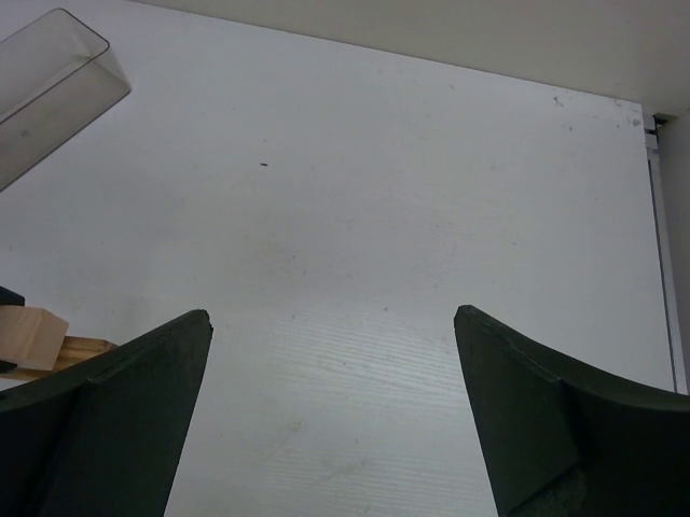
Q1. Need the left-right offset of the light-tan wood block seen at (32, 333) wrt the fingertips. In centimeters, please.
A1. 16.6 centimeters to the left.

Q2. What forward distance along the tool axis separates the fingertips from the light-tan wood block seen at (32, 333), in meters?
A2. 0.037 meters.

